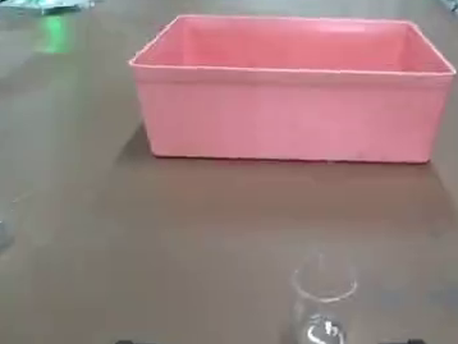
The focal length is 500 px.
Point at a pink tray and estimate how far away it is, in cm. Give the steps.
Position in the image: (232, 87)
Edge pixels: (136, 84), (449, 92)
Size in pixels = √((449 − 136)² + (92 − 84)²) = 313 px
Actual size ≈ 30.4 cm
Depth = focal length × actual size / size in pixels = 500 × 30.4 / 313 = 48.6 cm
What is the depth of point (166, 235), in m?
0.408
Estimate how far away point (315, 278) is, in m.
0.369
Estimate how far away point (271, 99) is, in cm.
48.7
